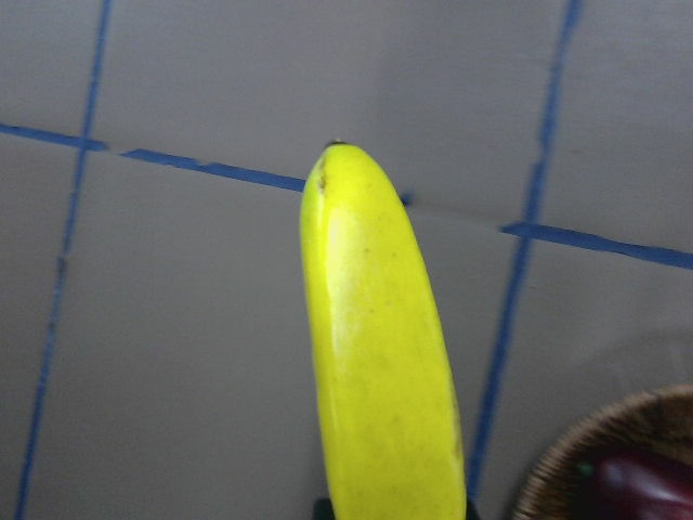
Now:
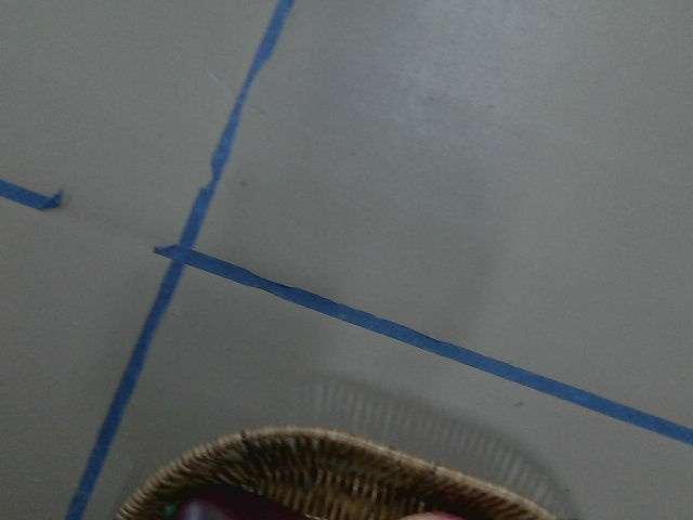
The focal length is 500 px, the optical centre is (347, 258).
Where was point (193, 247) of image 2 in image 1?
[536, 222]
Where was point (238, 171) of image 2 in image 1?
[568, 140]
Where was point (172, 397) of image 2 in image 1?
[543, 365]
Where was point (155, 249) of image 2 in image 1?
[501, 229]
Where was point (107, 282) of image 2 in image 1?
[461, 267]
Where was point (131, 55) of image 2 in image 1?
[443, 60]
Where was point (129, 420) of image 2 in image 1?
[505, 390]
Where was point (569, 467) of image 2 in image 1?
out of view
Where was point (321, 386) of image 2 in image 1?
out of view
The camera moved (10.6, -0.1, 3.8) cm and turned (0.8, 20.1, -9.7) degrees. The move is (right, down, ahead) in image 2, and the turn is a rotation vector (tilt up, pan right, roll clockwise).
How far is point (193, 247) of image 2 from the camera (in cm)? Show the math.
Match in image 1: (536, 222)
Lens distortion: small
Without the rotation = (536, 222) rotated by (-0.8, -20.1, 9.7) degrees = (356, 247)
Shift in x = 356 − 193 = 163 px
Pixels from centre = 356 − 347 = 9 px
Depth = (focal length × move right − pixels from centre × move ahead) / shift = (500 × 10.6 − 9 × 3.8) / 163 = (5300 − 34.2) / 163 = 5265.8 / 163 = 32.3 cm
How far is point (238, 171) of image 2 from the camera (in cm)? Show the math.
Match in image 1: (568, 140)
Lens distortion: small
Without the rotation = (568, 140) rotated by (-0.8, -20.1, 9.7) degrees = (394, 179)
Shift in x = 394 − 238 = 156 px
Pixels from centre = 394 − 347 = 47 px
Depth = (focal length × move right − pixels from centre × move ahead) / shift = (500 × 10.6 − 47 × 3.8) / 156 = (5300 − 178.6) / 156 = 5121.4 / 156 = 32.8 cm
